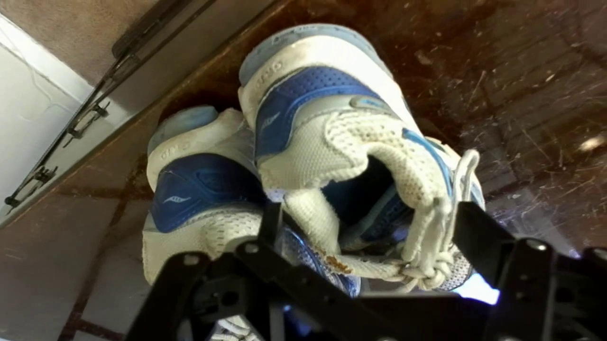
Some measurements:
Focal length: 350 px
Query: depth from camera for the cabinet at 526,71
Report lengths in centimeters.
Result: 23.7 centimeters
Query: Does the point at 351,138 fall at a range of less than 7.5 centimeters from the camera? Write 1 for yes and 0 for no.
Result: 0
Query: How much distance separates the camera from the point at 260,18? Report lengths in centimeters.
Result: 20.4 centimeters
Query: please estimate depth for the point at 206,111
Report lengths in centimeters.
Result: 22.7 centimeters
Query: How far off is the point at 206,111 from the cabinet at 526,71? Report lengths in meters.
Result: 0.217 meters
